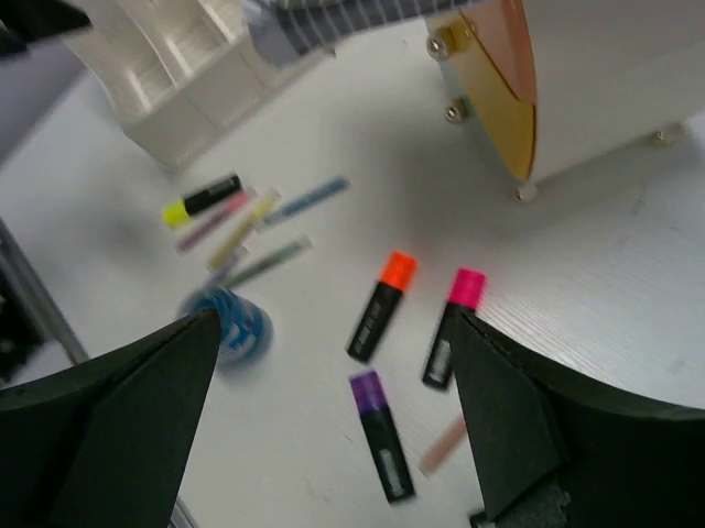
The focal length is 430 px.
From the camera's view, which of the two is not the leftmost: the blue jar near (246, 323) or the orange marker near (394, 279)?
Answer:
The orange marker
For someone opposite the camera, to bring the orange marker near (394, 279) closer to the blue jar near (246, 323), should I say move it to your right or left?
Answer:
Right
